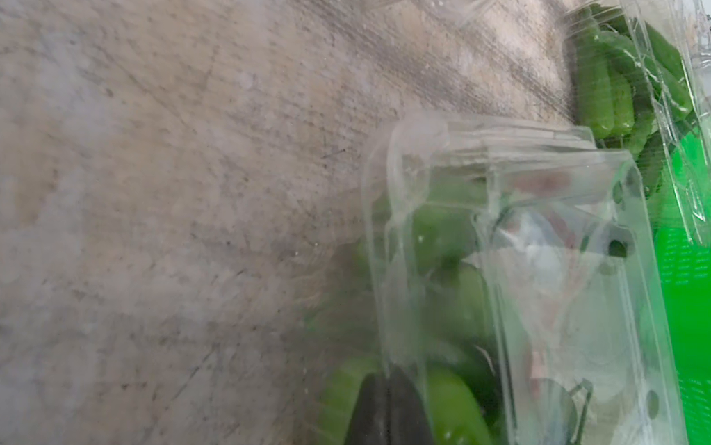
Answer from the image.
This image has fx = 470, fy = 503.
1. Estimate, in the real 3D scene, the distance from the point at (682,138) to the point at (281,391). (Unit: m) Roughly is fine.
0.29 m
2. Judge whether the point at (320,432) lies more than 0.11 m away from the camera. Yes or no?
yes
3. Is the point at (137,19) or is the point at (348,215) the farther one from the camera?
the point at (348,215)
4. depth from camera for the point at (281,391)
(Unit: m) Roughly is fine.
0.15 m
